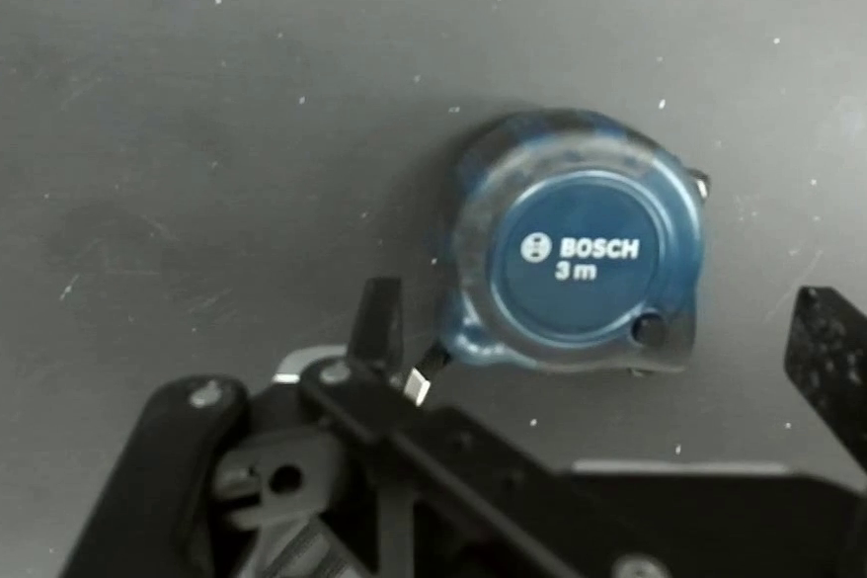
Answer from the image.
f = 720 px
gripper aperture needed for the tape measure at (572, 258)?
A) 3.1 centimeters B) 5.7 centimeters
B) 5.7 centimeters
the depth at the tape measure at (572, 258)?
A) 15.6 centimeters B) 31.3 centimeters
A) 15.6 centimeters
